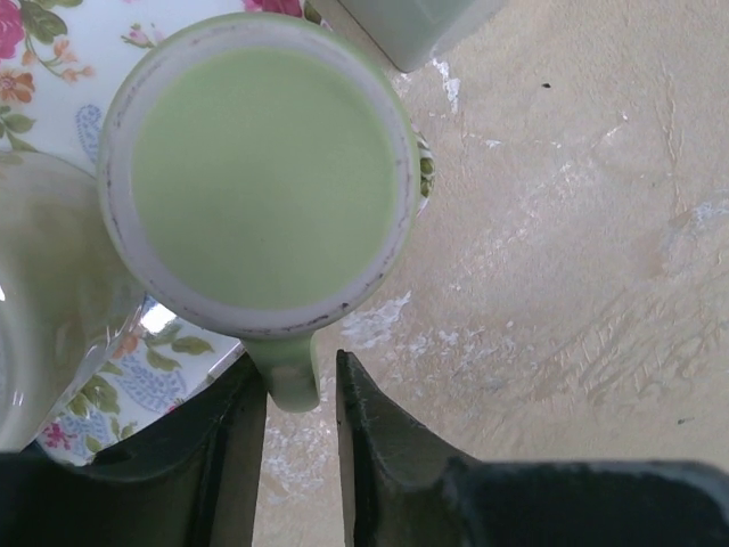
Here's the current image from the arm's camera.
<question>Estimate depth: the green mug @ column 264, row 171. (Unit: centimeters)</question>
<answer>about 8 centimeters</answer>
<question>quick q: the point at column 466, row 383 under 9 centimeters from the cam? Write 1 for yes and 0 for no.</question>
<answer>0</answer>
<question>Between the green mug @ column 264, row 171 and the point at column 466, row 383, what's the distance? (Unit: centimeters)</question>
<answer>about 17 centimeters</answer>
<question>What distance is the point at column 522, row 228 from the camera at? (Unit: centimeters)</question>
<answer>about 21 centimeters</answer>
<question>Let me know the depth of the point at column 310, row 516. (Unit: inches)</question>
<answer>about 9 inches</answer>
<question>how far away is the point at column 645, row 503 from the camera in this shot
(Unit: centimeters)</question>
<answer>about 3 centimeters</answer>
